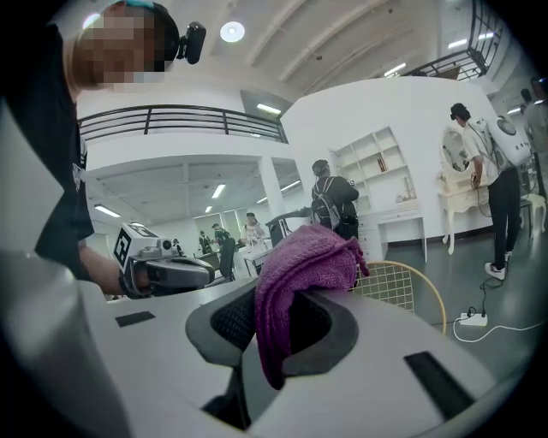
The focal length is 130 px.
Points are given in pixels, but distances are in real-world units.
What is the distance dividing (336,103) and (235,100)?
2501 millimetres

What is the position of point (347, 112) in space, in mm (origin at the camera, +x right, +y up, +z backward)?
(1301, 1877, -1809)

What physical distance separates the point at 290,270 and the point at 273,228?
191.7cm

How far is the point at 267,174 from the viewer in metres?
2.575

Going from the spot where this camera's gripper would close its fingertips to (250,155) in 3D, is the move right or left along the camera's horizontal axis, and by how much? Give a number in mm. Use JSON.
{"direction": "left", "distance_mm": 480}

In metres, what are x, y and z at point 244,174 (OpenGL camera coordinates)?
(-0.943, 1.244, -3.797)

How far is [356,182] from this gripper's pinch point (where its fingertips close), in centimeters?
238.6

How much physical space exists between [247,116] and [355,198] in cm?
300.9

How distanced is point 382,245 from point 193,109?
406.7 cm

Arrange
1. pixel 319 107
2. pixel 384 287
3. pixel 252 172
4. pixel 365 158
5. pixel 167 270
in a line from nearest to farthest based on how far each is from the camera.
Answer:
1. pixel 167 270
2. pixel 384 287
3. pixel 365 158
4. pixel 319 107
5. pixel 252 172

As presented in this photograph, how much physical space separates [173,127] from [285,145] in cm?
243.4

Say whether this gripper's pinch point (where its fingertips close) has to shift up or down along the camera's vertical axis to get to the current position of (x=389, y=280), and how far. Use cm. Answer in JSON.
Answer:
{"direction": "down", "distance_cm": 24.1}

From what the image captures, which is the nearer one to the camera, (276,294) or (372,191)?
(276,294)

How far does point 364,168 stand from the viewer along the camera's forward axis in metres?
1.879

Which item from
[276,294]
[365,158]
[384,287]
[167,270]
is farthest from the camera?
[365,158]

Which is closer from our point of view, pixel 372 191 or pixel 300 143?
pixel 372 191

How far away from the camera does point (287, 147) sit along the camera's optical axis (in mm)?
2982

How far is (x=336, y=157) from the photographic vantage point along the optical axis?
198.6 cm

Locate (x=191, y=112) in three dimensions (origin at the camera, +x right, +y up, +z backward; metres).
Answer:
(-1.649, 2.029, -1.878)

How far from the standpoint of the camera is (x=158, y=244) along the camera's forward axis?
7.13 inches

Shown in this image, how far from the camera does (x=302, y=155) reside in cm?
285.2

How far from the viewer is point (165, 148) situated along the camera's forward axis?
150.8 centimetres

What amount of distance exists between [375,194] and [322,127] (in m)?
1.681

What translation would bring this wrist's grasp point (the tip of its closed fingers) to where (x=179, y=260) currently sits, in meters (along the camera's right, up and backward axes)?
(-0.155, -0.023, -0.078)

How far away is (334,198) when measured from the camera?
1.298m

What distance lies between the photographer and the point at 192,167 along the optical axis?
8.298ft

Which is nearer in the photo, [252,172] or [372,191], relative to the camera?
[372,191]
